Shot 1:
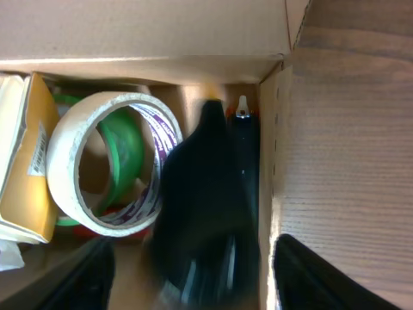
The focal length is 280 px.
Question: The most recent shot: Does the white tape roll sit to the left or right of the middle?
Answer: Left

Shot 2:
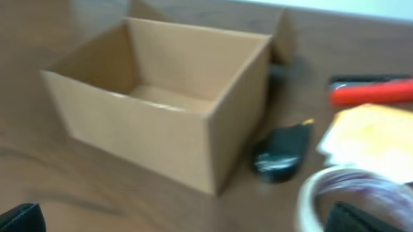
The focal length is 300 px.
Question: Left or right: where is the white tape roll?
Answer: Right

